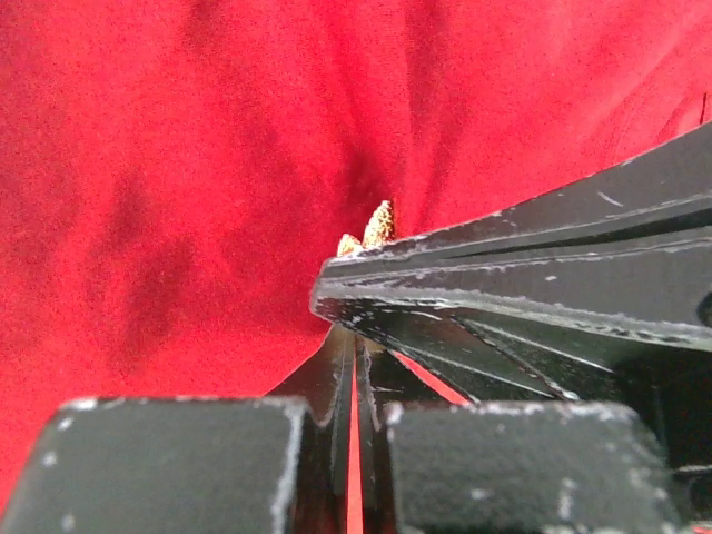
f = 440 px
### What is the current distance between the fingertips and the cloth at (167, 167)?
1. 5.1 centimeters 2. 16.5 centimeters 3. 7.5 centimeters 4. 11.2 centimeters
3

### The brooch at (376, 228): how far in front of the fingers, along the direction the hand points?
2.0 centimeters

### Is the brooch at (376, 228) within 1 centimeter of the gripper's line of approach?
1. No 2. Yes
1

